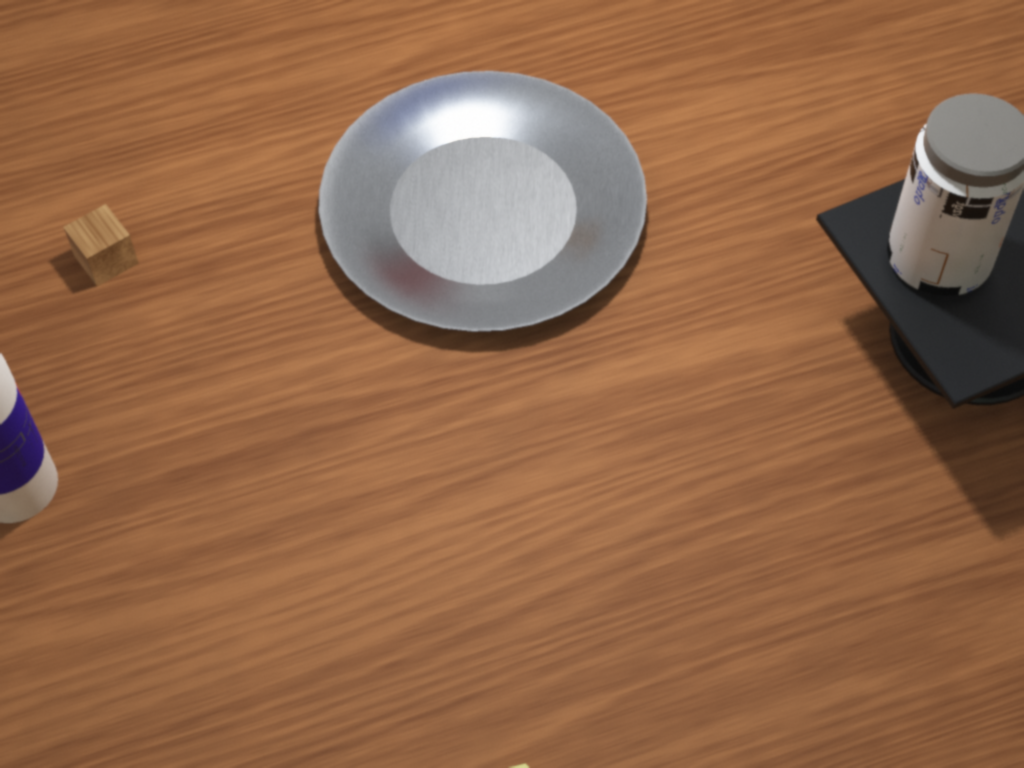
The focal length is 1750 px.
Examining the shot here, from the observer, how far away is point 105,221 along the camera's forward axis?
4.244 feet

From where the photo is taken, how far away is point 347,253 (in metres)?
1.298

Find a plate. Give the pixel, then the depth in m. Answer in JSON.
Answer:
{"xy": [482, 200], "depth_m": 1.341}

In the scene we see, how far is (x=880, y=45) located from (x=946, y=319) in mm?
353

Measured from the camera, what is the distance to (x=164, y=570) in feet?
3.878

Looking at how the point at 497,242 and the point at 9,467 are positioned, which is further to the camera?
the point at 497,242

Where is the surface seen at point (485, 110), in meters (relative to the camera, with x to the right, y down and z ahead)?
(-0.021, -0.215, 1.380)

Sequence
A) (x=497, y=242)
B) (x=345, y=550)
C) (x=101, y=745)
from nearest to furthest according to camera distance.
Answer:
(x=101, y=745), (x=345, y=550), (x=497, y=242)

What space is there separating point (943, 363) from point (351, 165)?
1.568ft

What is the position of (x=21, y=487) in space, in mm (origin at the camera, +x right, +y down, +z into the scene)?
(-328, 69, 1171)

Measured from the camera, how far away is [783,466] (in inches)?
48.03

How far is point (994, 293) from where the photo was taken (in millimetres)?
1173

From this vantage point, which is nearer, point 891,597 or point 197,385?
point 891,597

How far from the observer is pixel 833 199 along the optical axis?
1343 millimetres

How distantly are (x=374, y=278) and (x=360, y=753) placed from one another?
1.175 feet

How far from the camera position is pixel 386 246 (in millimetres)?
1314

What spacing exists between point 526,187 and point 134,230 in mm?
301

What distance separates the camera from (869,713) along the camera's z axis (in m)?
1.124
